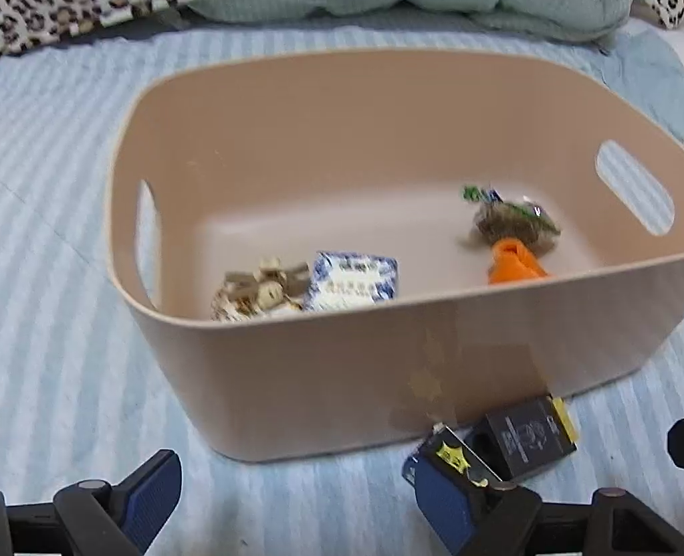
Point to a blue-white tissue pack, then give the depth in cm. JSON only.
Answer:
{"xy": [353, 282], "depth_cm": 26.7}

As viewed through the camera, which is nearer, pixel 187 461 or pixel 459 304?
pixel 459 304

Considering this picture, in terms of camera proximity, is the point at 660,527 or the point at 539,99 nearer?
the point at 660,527

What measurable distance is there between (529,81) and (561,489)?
258 millimetres

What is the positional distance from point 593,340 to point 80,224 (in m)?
0.313

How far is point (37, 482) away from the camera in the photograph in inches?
7.45

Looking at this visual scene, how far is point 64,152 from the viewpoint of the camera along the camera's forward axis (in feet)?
1.198

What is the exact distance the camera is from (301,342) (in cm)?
14.0

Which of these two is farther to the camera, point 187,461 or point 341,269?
point 341,269

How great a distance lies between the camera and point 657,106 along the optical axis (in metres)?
0.542

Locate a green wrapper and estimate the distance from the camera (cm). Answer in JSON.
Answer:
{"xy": [510, 219], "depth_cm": 29.8}

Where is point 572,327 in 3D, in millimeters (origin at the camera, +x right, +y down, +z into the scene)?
(87, 16, 173)

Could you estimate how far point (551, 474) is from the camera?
21.7 cm

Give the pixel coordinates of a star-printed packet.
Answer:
[453,459]

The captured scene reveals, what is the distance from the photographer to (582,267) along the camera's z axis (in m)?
0.318

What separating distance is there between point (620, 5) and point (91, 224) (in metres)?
0.797

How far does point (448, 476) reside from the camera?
0.365ft

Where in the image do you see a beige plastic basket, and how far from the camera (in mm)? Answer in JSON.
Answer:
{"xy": [467, 366], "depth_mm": 173}

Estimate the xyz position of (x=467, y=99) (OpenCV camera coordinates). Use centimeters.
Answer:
(8.5, -12.1, 31.4)

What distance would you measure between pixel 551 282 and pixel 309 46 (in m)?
0.487

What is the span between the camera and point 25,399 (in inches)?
8.56
